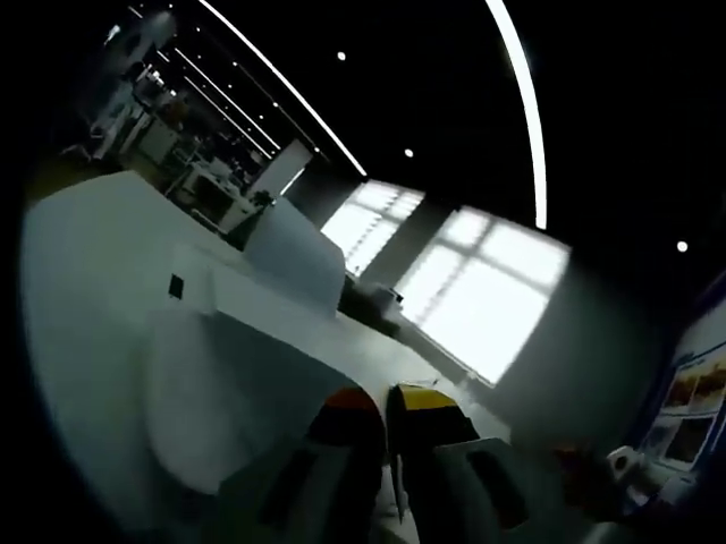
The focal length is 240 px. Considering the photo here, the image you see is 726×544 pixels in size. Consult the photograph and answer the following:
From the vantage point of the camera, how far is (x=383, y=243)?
368.7 centimetres

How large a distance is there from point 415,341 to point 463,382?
1.26 m

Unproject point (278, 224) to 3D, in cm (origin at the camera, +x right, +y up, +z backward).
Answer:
(-17.6, 8.0, -36.2)

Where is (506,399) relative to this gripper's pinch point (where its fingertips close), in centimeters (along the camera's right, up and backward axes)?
(116.9, -116.6, -172.8)

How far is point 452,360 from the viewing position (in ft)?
7.71

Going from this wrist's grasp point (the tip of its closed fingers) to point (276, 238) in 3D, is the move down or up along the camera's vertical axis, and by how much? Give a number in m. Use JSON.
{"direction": "up", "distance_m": 0.106}

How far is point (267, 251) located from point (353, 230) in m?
3.94

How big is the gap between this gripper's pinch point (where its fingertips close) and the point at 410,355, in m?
1.69

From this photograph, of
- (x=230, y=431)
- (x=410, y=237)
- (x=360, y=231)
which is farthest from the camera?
(x=360, y=231)

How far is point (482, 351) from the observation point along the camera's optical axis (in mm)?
2230

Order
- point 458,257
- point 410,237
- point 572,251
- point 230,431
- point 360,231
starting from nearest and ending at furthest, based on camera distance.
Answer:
1. point 230,431
2. point 572,251
3. point 458,257
4. point 410,237
5. point 360,231

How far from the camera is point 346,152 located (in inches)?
149.20

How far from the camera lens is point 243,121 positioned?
4.07 meters

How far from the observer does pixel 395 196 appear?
4.08 m

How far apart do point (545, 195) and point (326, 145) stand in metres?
4.63

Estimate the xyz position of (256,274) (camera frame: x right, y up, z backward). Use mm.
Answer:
(-172, -2, -289)

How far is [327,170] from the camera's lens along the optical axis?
234.24 inches

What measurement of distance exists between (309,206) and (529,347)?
18.004 ft

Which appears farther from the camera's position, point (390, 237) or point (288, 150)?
point (288, 150)

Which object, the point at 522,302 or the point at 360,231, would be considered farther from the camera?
the point at 360,231

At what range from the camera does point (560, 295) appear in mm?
2023

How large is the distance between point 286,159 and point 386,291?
4.15 meters

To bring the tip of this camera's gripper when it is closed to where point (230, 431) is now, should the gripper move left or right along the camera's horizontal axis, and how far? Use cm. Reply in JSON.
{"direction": "left", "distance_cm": 6.8}

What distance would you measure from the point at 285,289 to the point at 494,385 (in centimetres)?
232.4

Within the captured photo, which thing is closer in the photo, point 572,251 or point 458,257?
point 572,251

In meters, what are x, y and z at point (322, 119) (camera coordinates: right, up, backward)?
(-1.020, 2.507, -3.225)

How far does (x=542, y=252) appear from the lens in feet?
7.70
